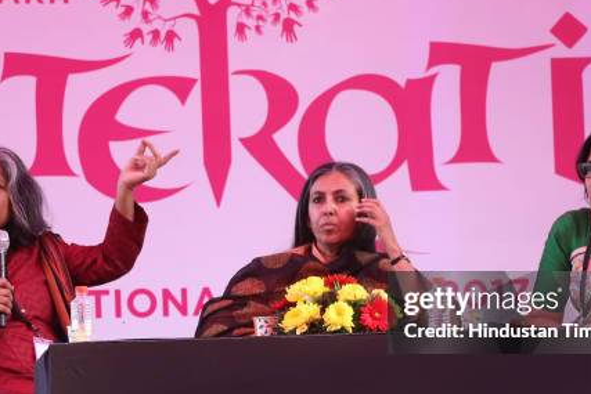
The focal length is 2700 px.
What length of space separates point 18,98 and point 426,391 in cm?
504

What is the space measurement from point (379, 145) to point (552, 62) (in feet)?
2.69

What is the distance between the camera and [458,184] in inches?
447

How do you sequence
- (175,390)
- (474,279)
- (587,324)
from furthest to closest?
(474,279)
(587,324)
(175,390)

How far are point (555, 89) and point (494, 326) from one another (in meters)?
4.94

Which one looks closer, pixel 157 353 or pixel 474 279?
pixel 157 353

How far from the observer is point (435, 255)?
1130cm

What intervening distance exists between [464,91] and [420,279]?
223 centimetres

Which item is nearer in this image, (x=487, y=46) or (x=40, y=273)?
(x=40, y=273)

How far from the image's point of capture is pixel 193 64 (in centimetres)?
1123

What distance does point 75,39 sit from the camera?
11.2 m

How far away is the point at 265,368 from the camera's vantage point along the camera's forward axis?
253 inches

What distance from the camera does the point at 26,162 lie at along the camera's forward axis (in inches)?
440

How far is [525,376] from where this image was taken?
253 inches

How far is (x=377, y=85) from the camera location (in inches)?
445

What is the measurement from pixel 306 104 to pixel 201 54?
49 centimetres

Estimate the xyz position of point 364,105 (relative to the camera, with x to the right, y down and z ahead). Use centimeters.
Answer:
(29, -38, 1129)

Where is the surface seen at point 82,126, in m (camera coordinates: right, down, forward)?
(-0.89, -0.29, 11.23)

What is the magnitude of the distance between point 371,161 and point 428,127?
11.4 inches

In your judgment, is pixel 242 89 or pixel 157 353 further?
pixel 242 89

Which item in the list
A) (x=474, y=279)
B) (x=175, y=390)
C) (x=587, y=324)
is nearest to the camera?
(x=175, y=390)

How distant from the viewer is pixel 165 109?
1123 centimetres

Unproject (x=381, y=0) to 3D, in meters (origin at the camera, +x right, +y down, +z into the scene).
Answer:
(0.36, -0.82, 11.32)
